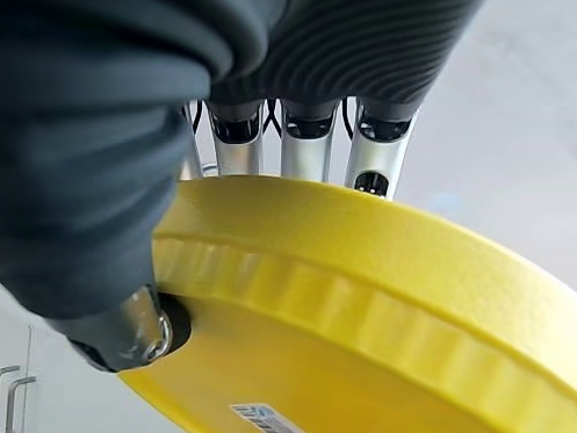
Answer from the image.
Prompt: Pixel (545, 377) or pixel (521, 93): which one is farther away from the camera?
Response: pixel (521, 93)

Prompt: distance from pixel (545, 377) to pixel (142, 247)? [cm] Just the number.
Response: 8.1

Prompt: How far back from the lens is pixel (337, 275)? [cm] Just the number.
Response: 7.7

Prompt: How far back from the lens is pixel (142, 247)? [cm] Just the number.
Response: 6.5

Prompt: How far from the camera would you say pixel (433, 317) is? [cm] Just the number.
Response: 7.3

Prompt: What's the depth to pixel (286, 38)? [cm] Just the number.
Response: 7.1

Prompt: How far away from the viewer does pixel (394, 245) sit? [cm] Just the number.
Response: 8.1

